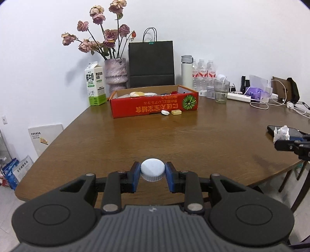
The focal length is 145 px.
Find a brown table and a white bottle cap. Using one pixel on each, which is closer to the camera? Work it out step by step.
Brown table: pixel (174, 139), depth ≈ 34.6 cm
White bottle cap: pixel (152, 171), depth ≈ 13.8 cm
Depths: 13.8 < 34.6
Closer to the camera: white bottle cap
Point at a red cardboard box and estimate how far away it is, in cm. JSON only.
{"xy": [155, 105], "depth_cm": 51.1}
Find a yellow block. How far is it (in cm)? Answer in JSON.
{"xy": [176, 112], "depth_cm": 50.3}
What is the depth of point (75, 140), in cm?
36.7
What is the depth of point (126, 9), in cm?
67.2
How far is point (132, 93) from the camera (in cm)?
63.9
